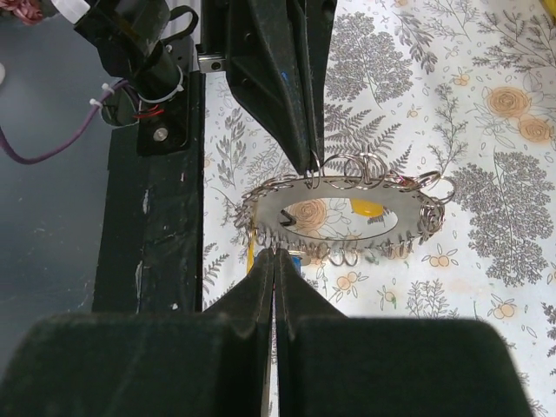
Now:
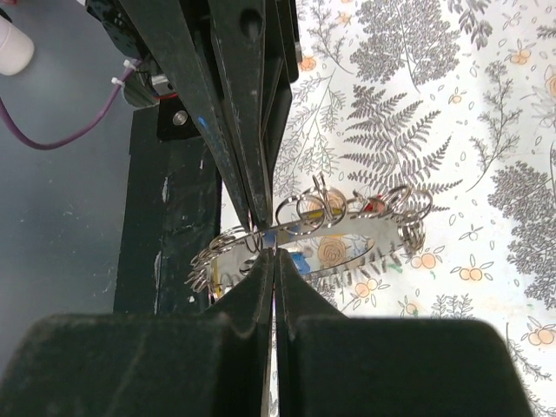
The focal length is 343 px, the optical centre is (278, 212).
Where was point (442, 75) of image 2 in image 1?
[400, 94]
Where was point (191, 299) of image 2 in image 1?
[174, 306]
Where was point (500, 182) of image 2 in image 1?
[456, 180]
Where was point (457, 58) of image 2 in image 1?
[411, 81]
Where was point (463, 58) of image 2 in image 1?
[416, 81]
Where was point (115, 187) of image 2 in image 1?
[92, 202]
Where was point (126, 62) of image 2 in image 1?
[104, 85]
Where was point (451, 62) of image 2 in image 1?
[406, 84]
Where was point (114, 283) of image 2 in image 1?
[91, 297]
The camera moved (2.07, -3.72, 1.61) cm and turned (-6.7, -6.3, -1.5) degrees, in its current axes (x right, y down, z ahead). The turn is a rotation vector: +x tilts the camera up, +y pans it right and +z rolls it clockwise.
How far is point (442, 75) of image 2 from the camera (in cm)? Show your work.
In image 1: (400, 94)
Lens distortion: small
Without the rotation = (400, 94) rotated by (6.7, 6.3, 1.5) degrees = (456, 44)
Shift in y = 44 − 75 = -31 px
Pixels from centre = 44 − 212 = -168 px
Depth = (focal length × move down − pixels from centre × move ahead) ÷ shift = (343 × (-3.72) − (-168) × 1.61) ÷ (-31) = (-1275.96 − (-270.48)) ÷ (-31) = -1005.48 ÷ (-31) = 32.4 cm
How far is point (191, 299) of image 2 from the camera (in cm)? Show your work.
In image 1: (174, 306)
Lens distortion: small
Without the rotation = (174, 306) rotated by (6.7, 6.3, 1.5) degrees = (214, 260)
Shift in y = 260 − 299 = -39 px
Pixels from centre = 260 − 212 = 48 px
Depth = (focal length × move down − pixels from centre × move ahead) ÷ shift = (343 × (-3.72) − 48 × 1.61) ÷ (-39) = (-1275.96 − 77.28) ÷ (-39) = -1353.24 ÷ (-39) = 34.7 cm
